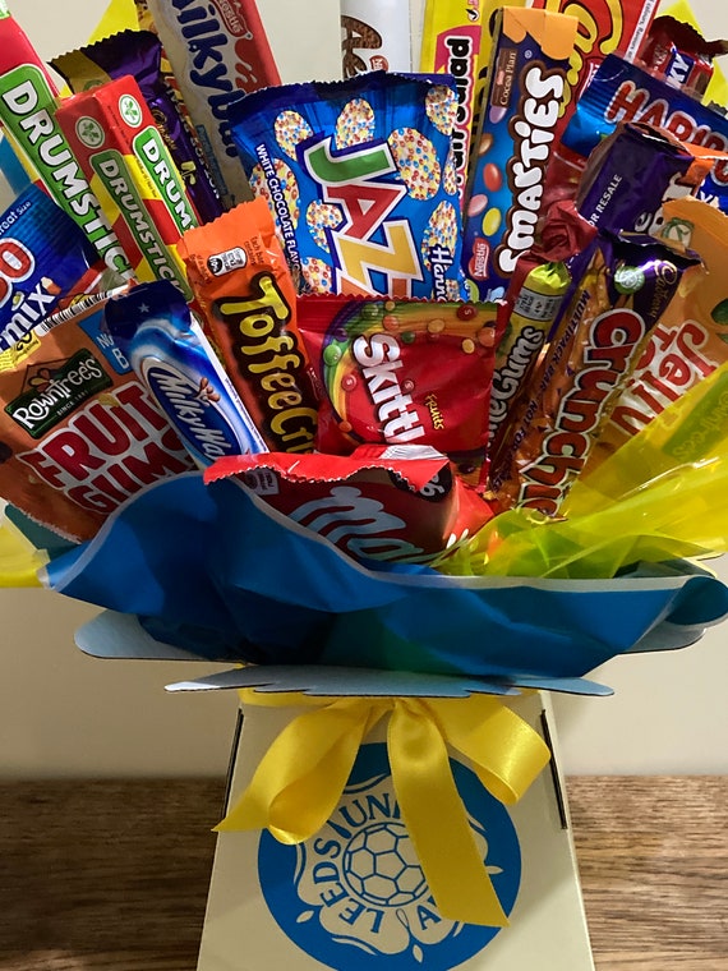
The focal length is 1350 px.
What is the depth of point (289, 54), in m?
0.84
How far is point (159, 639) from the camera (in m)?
0.61
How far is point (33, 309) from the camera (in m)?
0.60
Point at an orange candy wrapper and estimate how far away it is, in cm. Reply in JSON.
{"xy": [254, 320], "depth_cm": 55.2}
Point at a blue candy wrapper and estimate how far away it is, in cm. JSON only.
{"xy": [359, 182], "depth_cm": 58.4}
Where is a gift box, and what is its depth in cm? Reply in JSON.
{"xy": [386, 878], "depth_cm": 65.6}
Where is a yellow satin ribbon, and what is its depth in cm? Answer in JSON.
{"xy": [415, 779], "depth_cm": 62.5}
